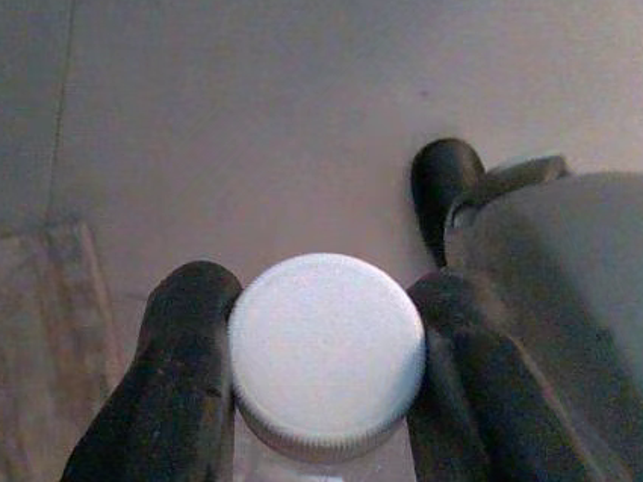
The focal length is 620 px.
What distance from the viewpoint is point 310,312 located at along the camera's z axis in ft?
0.281

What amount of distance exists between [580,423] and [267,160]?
0.564 m

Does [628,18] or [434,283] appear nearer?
[434,283]

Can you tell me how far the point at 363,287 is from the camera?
8.8cm

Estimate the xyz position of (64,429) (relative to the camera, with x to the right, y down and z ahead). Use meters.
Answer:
(-0.285, 0.210, 0.653)

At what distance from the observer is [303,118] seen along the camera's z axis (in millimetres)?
609

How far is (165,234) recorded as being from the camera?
2.070 ft

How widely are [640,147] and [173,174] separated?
45.0 cm

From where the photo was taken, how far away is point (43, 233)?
629mm

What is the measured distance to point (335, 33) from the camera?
599mm

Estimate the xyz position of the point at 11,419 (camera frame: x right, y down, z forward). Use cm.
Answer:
(-34.6, 19.9, 65.1)

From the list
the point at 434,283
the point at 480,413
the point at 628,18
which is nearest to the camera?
the point at 480,413

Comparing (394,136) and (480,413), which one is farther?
(394,136)

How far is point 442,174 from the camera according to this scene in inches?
23.36

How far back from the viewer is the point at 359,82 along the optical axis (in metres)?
0.604

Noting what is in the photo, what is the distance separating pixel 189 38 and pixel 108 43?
0.272 ft

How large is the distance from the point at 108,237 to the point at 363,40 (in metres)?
0.327

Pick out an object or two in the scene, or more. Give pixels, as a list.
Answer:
- white-capped clear bottle (326,354)
